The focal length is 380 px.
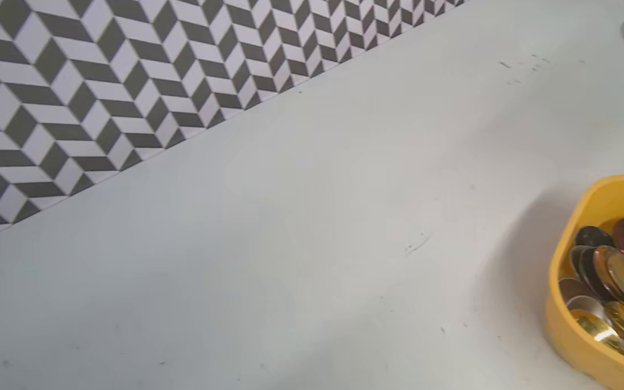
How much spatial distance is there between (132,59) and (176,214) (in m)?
0.154

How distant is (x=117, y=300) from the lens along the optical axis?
0.386 meters

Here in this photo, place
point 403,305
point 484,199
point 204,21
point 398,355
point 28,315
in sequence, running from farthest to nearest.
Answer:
point 204,21
point 28,315
point 484,199
point 403,305
point 398,355

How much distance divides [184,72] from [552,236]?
428 millimetres

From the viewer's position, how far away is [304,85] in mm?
547

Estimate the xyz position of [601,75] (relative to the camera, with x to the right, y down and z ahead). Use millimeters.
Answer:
(398, -156, 448)

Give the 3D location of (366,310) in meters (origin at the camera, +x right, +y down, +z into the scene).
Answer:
(0.049, 0.092, 0.322)

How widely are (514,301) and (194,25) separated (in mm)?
419

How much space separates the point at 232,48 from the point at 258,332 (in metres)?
0.313

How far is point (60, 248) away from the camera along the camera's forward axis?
17.30 inches

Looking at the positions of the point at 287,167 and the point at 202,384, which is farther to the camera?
the point at 287,167

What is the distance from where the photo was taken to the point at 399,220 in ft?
1.216

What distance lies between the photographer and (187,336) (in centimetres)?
34.7

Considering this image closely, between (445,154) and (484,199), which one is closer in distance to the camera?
(484,199)

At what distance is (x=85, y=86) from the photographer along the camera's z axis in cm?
44.5

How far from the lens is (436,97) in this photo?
47.8 centimetres

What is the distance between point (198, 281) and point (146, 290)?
0.145 feet

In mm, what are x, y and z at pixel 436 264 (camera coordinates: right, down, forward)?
(115, 60, 331)

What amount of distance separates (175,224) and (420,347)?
0.884ft

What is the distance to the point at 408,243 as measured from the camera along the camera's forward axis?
1.154 ft

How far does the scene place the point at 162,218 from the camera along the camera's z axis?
43.6 cm

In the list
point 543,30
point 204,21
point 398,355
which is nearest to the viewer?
point 398,355

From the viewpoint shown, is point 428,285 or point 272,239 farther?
point 272,239
